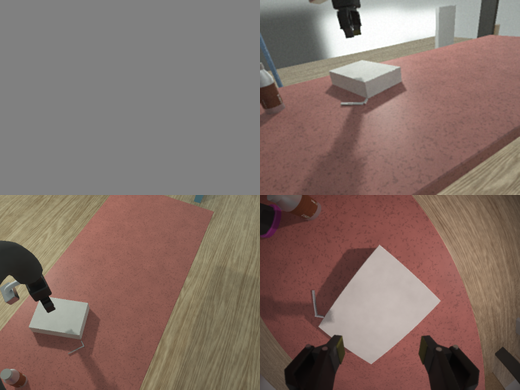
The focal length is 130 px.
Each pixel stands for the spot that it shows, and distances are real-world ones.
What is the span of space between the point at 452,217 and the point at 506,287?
3.453ft

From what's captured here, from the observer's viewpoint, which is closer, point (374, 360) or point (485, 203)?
point (374, 360)

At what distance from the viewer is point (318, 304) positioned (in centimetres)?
23.9

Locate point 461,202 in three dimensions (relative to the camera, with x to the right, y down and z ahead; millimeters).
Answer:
(685, -846, 845)

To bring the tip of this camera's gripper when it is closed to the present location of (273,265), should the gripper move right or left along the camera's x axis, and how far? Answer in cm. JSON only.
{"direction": "left", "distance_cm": 28.3}

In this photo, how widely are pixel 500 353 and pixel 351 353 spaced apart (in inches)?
85.03

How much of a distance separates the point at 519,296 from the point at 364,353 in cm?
204.9

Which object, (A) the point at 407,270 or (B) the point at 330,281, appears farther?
(B) the point at 330,281

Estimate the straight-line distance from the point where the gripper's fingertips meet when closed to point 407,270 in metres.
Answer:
0.113

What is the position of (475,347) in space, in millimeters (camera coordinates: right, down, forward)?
(243, 153, 275)

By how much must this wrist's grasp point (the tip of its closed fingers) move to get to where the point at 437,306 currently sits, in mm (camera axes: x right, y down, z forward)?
(104, -21, 134)

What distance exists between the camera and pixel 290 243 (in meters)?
0.203

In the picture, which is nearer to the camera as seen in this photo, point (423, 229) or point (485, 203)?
point (423, 229)

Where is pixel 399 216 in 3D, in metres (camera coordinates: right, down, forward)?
(0.018, -0.136, 0.198)

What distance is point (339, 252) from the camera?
21.3 centimetres

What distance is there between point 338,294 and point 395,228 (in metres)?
0.164

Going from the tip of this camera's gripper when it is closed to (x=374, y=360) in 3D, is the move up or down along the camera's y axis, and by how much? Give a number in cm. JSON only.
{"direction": "down", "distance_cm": 8.4}

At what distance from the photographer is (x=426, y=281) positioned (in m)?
0.228

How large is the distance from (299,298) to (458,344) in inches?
15.76

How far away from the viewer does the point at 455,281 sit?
8.99 inches

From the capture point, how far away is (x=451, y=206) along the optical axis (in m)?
0.862

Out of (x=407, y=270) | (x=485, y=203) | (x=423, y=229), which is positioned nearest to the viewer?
(x=407, y=270)

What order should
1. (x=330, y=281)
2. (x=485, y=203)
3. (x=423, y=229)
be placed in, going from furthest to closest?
(x=485, y=203) > (x=330, y=281) > (x=423, y=229)

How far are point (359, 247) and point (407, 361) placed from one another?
27.5 cm

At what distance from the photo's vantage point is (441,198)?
847 mm

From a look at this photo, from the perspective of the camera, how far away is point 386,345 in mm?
212

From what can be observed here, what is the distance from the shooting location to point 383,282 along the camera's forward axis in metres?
0.183
